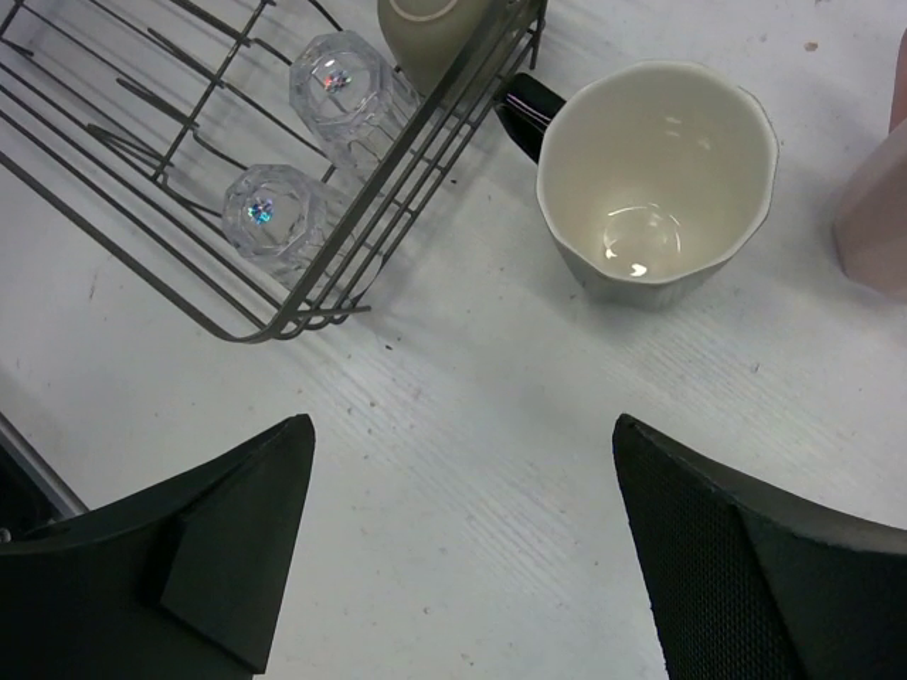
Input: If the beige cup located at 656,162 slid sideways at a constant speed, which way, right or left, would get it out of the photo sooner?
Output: right
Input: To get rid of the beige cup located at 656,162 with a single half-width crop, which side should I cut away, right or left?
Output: right
